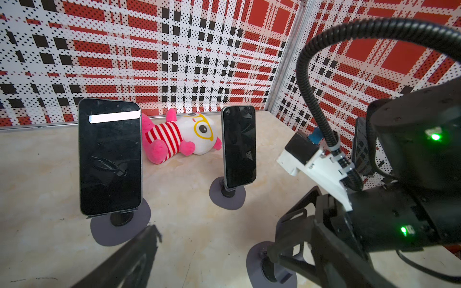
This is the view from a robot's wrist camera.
**Question:** Given the location of the plush toy @ column 185, row 135, what camera-frame translation (left/right, up/down, forward/back) would bring the stand @ column 229, row 199 to it?
**Answer:** left by 10.8 cm, up by 13.3 cm, forward by 3.5 cm

**Question:** Given the location of the plain phone @ column 237, row 116, what camera-frame translation (left/right, up/down, forward/back) would bring the stand @ column 229, row 199 to it?
**Answer:** right by 1.6 cm, up by 16.1 cm, back by 5.8 cm

